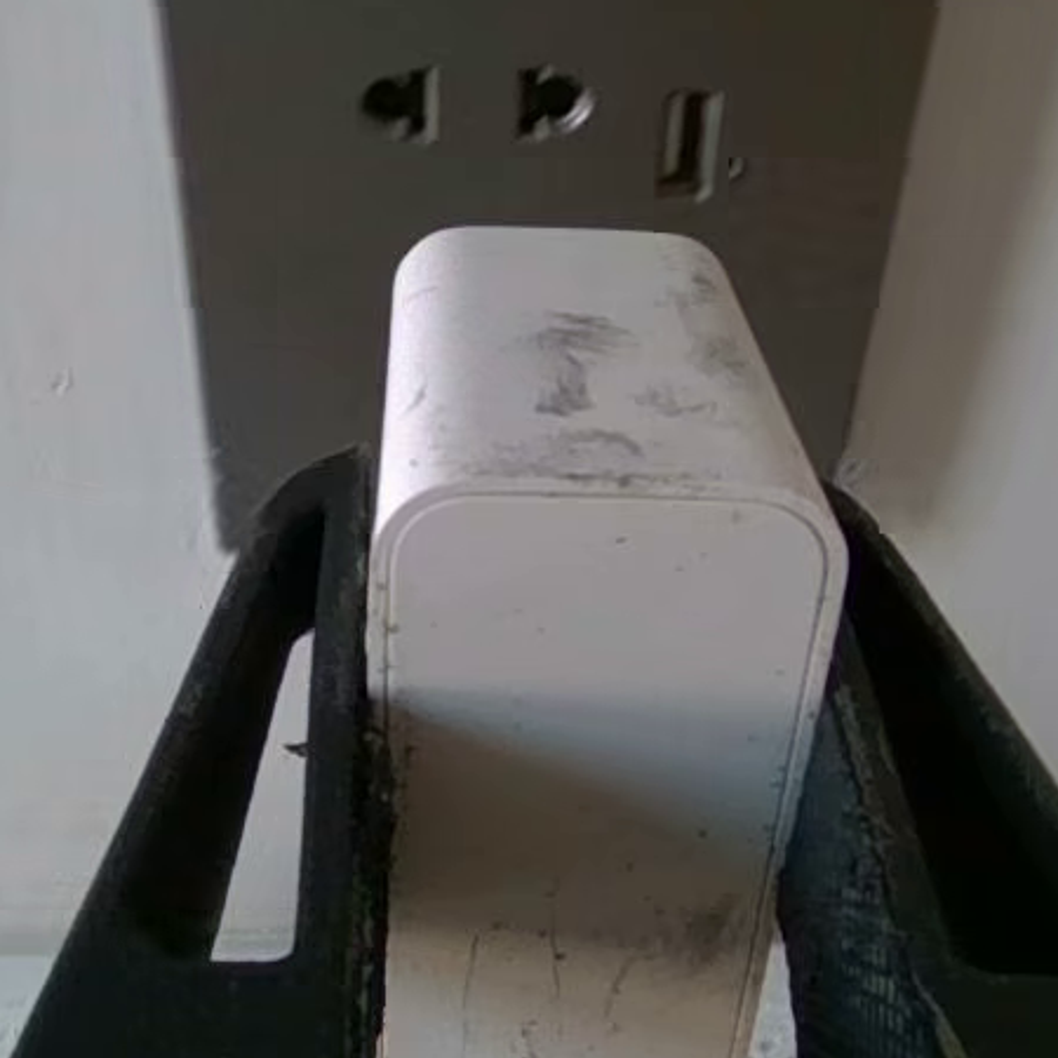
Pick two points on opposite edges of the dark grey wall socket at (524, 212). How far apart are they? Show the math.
Physical span ≈ 8.6 cm
Edges: (185, 217), (893, 208)
Apparent span = √((893 - 185)² + (217 - 208)²) = 708 px
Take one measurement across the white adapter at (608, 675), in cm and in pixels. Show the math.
Physical span ≈ 2.8 cm
Edges: (369, 668), (823, 682)
Apparent span = √((823 - 369)² + (682 - 668)²) = 454 px
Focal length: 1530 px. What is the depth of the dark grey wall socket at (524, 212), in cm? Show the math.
Depth = focal length · physical span / apparent span = 1530 · 8.6 / 708 = 18.6 cm
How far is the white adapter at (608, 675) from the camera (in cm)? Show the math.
Depth = focal length · physical span / apparent span = 1530 · 2.8 / 454 = 9.4 cm
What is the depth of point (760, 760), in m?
0.10
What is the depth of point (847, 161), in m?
0.18
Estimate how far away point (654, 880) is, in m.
0.10
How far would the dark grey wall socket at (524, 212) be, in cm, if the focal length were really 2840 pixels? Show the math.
Depth = focal length · physical span / apparent span = 2840 · 8.6 / 708 = 34.5 cm
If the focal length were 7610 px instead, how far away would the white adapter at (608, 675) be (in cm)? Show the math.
Depth = focal length · physical span / apparent span = 7610 · 2.8 / 454 = 46.9 cm
